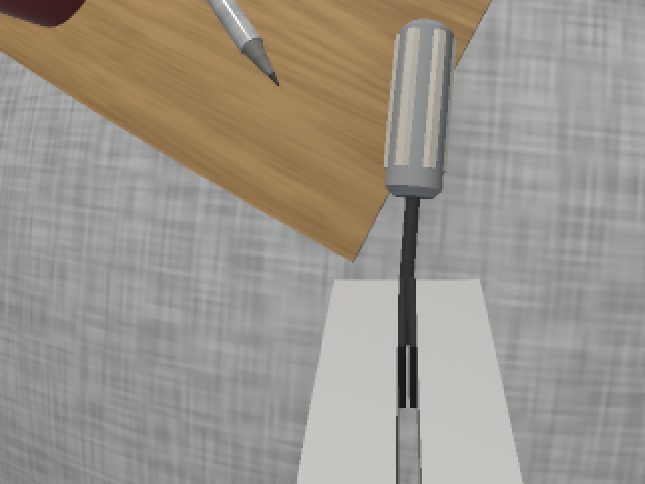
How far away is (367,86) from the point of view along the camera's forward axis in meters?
0.22

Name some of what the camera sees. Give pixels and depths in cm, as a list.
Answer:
- screwdriver (419,124): 18.8 cm

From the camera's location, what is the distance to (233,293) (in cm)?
23.3

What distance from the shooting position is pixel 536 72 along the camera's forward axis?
0.20m

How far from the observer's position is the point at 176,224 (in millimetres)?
241

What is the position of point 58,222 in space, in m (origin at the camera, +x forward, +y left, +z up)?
(0.261, 0.136, 0.008)

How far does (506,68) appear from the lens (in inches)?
7.95

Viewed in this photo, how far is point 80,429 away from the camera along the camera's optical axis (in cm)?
25.8

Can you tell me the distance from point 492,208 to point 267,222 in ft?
0.30

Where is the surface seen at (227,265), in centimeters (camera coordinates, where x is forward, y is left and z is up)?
(23.4, 4.1, -1.0)

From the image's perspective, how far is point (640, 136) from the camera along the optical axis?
187 mm

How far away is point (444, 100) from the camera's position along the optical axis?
0.627 feet
